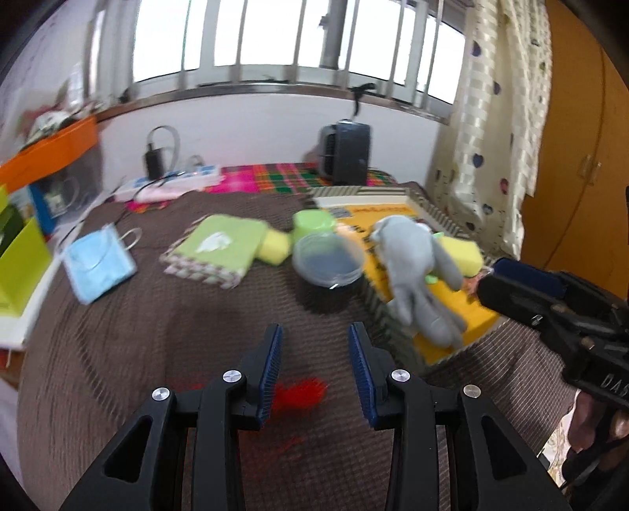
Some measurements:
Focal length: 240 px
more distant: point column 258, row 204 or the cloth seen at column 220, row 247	point column 258, row 204
